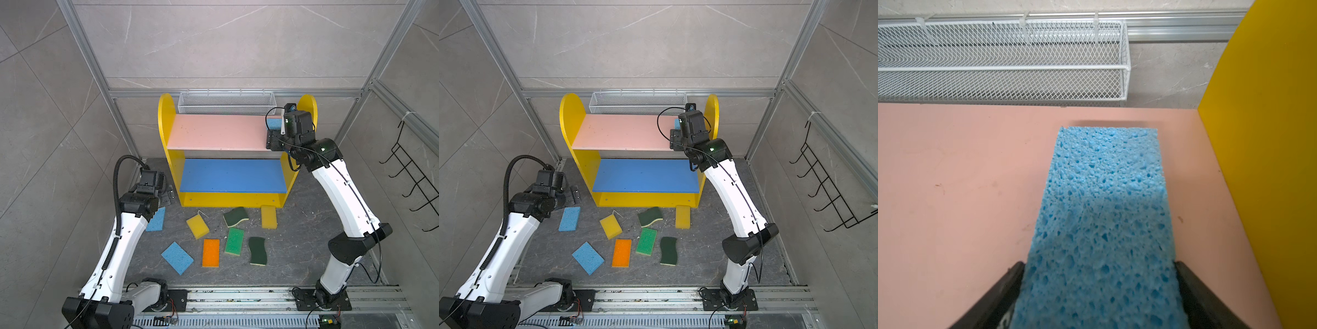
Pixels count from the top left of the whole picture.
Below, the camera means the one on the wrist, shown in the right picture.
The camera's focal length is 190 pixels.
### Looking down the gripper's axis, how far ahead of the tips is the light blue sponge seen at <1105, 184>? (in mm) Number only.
31

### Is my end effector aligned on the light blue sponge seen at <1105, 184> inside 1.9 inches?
Yes

